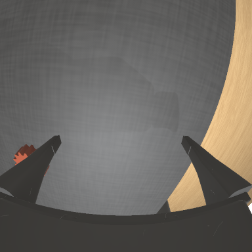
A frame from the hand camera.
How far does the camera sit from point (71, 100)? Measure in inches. Depth: 3.9in.
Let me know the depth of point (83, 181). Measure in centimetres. 14.1cm or so.
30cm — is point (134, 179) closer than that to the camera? yes
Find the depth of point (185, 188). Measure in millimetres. Point (185, 188) sits about 1437mm away.
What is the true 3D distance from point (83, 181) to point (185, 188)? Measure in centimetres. About 166.4cm.
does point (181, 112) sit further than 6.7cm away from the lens yes
